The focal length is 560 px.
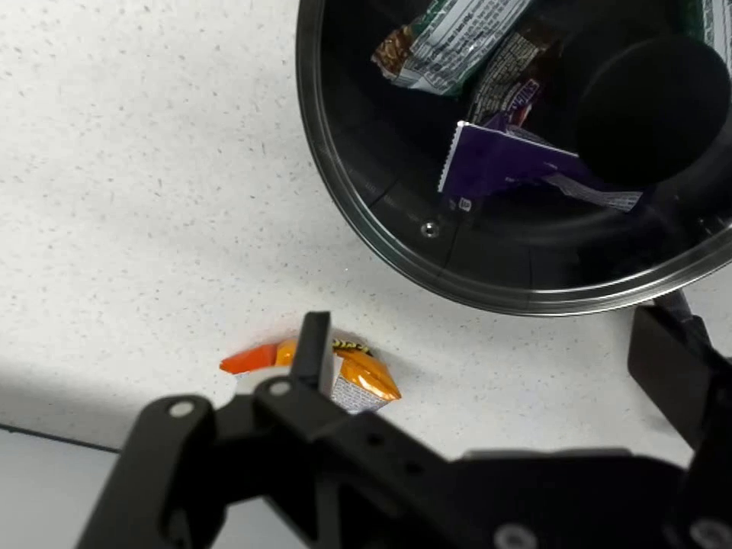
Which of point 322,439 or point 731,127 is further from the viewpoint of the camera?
point 731,127

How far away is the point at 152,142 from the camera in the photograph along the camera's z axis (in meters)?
0.336

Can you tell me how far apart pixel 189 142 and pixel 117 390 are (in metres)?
0.231

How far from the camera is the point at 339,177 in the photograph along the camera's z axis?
0.289 m

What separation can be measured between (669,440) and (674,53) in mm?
416

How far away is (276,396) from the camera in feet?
0.364

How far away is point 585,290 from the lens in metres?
0.340

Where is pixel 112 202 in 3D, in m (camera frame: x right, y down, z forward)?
(-0.162, -0.046, 0.359)

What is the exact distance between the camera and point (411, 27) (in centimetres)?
27.7

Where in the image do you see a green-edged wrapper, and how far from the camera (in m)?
[460, 46], 0.277 m

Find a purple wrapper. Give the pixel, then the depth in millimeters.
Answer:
[506, 161], 294 millimeters

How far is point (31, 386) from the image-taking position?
0.452m

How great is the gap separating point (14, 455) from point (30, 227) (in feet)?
0.697

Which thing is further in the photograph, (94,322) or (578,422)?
(578,422)

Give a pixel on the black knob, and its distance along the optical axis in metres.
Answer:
(655,111), 0.208 metres

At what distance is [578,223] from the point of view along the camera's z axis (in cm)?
35.6

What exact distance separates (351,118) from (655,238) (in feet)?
0.672

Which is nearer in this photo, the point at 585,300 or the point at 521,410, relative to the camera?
the point at 585,300

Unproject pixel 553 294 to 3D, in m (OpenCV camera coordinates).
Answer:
(0.115, 0.012, 0.339)

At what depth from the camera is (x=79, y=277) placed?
392 millimetres
